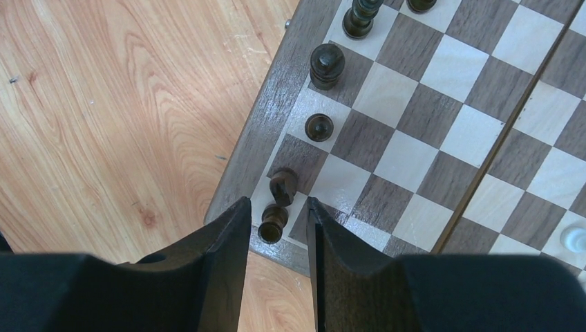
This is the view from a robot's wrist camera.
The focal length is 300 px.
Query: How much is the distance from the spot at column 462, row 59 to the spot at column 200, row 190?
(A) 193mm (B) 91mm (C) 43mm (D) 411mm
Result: A
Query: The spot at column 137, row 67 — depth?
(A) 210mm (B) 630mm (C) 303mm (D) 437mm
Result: A
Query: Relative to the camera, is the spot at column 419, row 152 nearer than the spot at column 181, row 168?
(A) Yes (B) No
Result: A
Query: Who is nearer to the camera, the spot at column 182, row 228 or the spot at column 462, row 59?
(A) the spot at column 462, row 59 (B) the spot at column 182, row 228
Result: A
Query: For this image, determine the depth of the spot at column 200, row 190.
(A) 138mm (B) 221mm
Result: B
